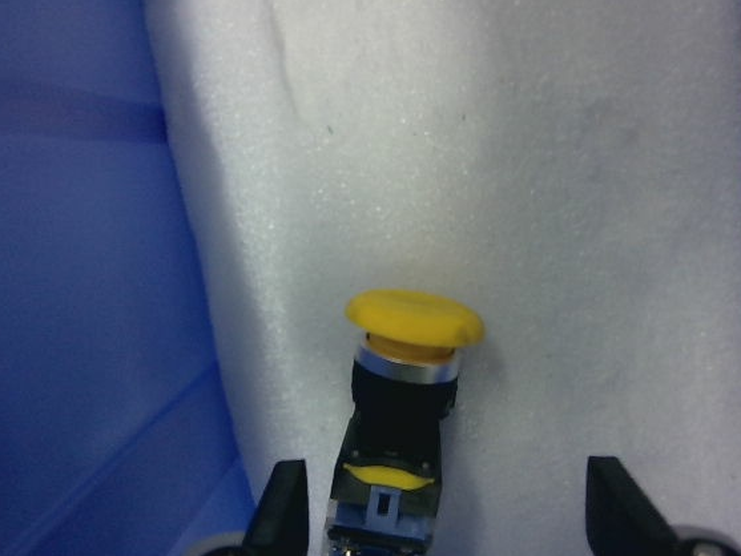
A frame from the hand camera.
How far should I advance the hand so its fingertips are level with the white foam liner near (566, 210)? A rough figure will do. 3 cm
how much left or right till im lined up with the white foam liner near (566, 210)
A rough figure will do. 4 cm to the right
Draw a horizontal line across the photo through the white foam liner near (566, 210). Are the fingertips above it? no
